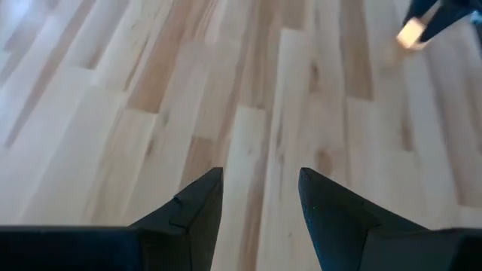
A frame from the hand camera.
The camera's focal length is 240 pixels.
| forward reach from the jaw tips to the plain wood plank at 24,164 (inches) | 4.8 |
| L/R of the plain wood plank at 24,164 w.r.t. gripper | left |
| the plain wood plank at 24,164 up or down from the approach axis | down |
